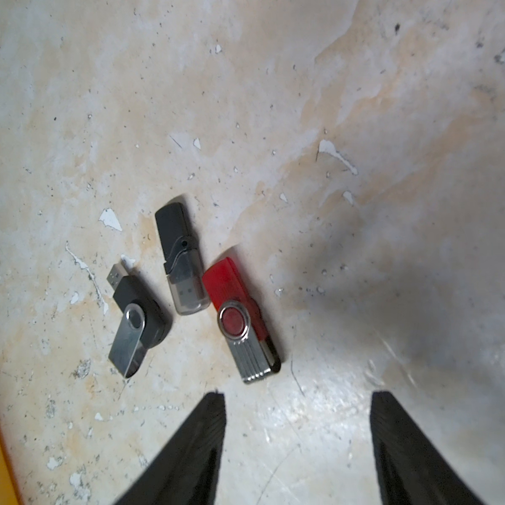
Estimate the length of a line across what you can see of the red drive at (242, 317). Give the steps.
Actual span ≈ 2.0 cm
Endpoints: (219, 327), (260, 311)
Span in pixels = √((260 - 219)² + (327 - 311)²) = 44 px
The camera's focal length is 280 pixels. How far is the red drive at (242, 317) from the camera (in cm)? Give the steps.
Distance = focal length · actual span / span in pixels = 280 · 2.0 / 44 = 12.7 cm
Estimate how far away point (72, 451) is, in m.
0.20
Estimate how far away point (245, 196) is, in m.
0.14
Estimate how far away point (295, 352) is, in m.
0.13
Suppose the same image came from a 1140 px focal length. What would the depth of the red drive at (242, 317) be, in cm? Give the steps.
Distance = focal length · actual span / span in pixels = 1140 · 2.0 / 44 = 51.8 cm
